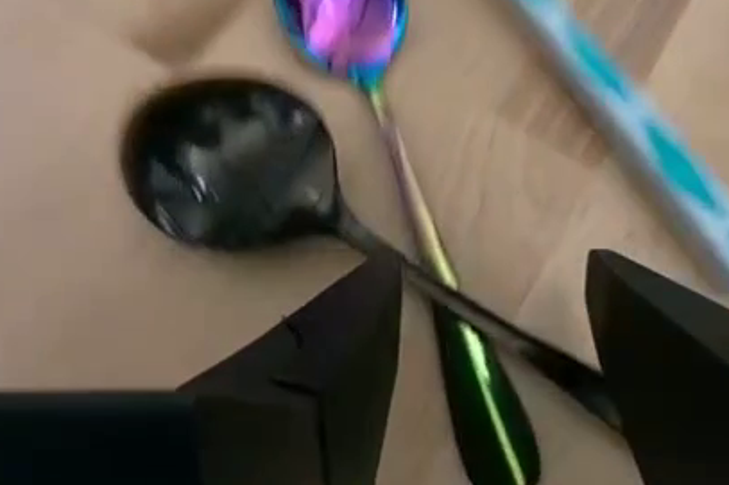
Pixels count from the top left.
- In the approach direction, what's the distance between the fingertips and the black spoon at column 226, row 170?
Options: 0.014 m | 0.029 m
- 0.014 m
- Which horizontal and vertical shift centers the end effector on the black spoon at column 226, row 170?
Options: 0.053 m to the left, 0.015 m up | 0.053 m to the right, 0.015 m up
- 0.053 m to the left, 0.015 m up
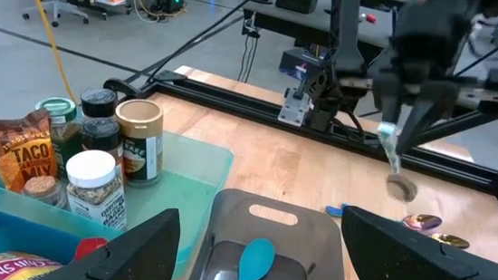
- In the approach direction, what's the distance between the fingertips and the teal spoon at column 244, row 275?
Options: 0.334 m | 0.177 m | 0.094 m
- 0.177 m
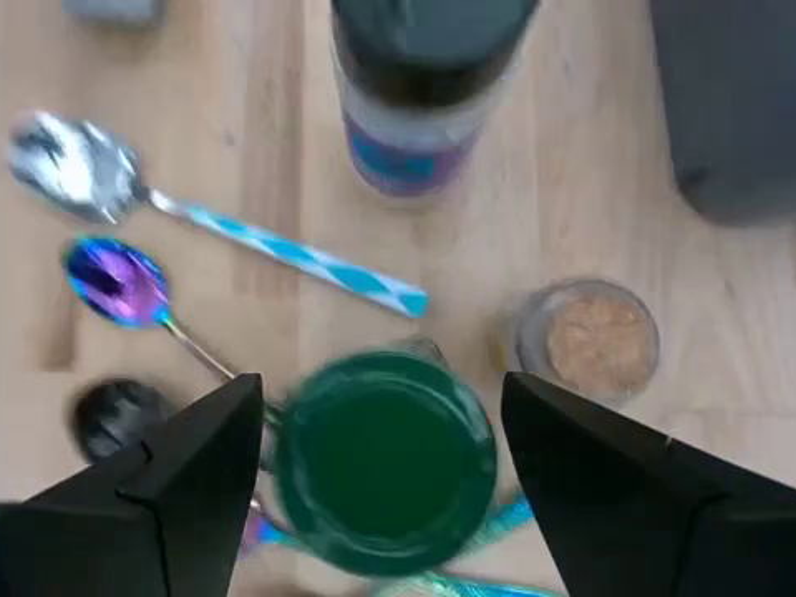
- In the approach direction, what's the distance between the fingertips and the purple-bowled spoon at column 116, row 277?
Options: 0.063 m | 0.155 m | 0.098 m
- 0.098 m
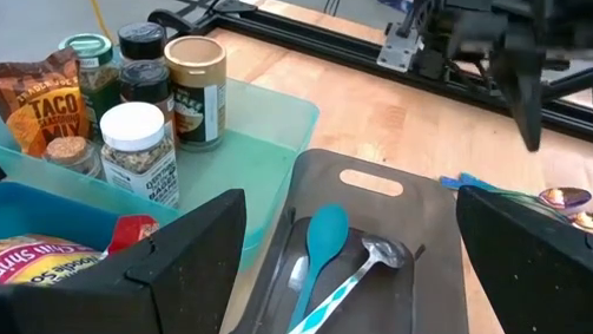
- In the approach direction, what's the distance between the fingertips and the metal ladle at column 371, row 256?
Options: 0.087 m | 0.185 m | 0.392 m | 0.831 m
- 0.185 m
